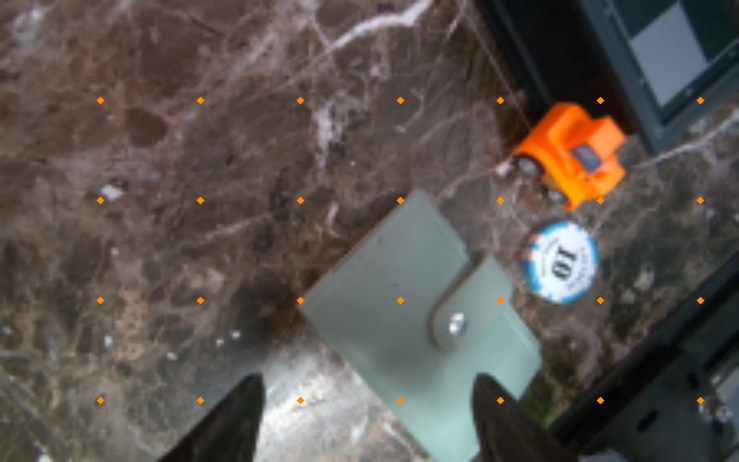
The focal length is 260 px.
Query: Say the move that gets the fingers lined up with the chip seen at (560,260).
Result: right by 105 mm, then up by 16 mm
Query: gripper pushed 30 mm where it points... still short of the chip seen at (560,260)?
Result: yes
